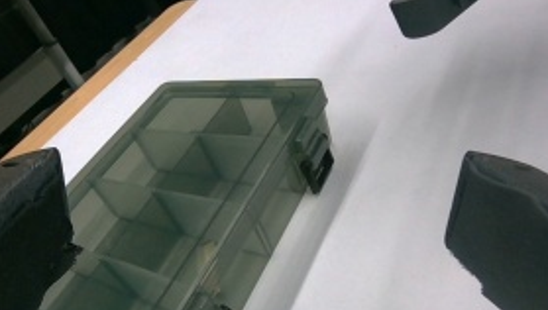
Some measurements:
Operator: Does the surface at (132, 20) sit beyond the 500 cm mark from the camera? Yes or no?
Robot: no
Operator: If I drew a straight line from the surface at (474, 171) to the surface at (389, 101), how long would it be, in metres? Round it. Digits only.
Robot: 0.22
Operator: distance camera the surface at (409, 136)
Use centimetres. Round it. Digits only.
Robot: 27
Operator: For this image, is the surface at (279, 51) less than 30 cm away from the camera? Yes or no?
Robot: no
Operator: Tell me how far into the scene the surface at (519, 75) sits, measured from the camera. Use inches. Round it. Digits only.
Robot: 11
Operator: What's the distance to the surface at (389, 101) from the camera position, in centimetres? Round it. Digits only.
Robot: 30
